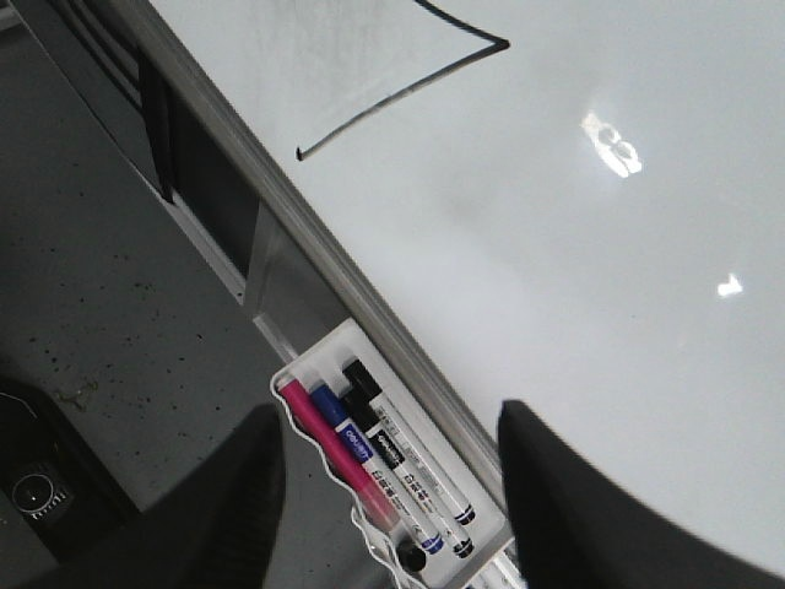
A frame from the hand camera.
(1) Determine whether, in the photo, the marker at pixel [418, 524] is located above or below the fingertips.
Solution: Below.
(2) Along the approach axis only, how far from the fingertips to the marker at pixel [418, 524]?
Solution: Around 24.2 centimetres.
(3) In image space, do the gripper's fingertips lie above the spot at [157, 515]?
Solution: Yes.
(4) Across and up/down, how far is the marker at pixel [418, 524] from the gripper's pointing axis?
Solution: 1.8 centimetres to the right, 24.1 centimetres down.
